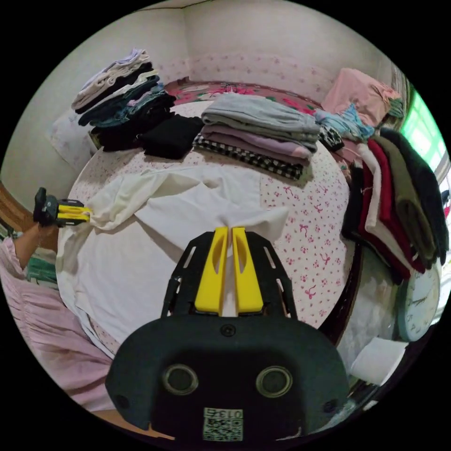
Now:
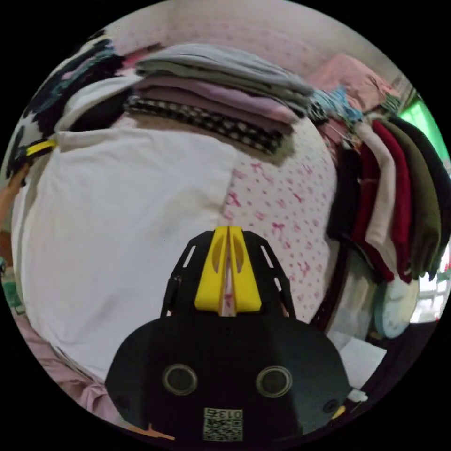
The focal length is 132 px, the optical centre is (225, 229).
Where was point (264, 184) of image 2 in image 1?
[293, 200]
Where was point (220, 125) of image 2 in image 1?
[261, 161]
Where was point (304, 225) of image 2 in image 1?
[323, 228]
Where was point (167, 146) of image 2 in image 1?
[229, 176]
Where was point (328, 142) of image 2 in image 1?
[345, 164]
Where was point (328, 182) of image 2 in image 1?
[342, 197]
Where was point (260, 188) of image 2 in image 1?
[290, 202]
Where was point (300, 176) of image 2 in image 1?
[318, 194]
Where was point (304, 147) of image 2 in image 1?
[321, 172]
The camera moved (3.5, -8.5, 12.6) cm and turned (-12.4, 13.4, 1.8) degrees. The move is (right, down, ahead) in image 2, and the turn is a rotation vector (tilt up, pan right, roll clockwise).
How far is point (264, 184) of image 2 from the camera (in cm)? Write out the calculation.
Match in image 1: (293, 200)
Lens distortion: too large to triangulate
Estimated depth ≈ 26.0 cm
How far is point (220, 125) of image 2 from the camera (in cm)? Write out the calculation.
Match in image 1: (261, 161)
Lens distortion: too large to triangulate
Estimated depth ≈ 24.3 cm
